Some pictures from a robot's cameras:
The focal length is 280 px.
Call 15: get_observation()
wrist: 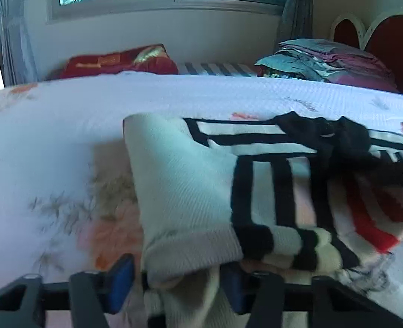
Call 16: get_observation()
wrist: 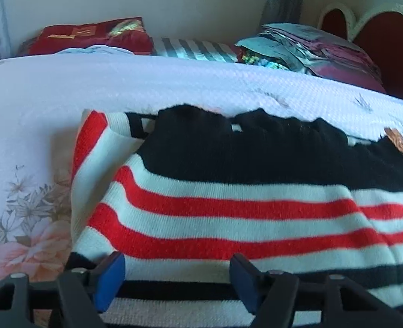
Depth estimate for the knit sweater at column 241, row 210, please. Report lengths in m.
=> 0.196 meters.
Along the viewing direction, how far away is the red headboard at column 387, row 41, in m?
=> 1.170 meters.
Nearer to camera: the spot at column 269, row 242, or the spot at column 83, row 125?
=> The spot at column 269, row 242.
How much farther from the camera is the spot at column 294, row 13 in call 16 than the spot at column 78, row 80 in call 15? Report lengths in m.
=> 1.170 meters.
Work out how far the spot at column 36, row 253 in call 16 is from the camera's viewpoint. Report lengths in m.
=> 0.154 meters.
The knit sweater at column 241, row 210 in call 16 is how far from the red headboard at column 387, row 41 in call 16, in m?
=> 1.577 meters.
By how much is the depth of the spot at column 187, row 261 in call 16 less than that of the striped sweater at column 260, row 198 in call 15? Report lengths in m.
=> 0.064 meters.
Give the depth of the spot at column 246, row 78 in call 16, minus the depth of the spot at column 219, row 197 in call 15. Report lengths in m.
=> 0.256 meters.
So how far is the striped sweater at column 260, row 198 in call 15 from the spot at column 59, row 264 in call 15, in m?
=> 0.160 meters.
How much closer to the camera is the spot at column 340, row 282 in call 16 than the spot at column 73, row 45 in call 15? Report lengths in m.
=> 1.482 meters.
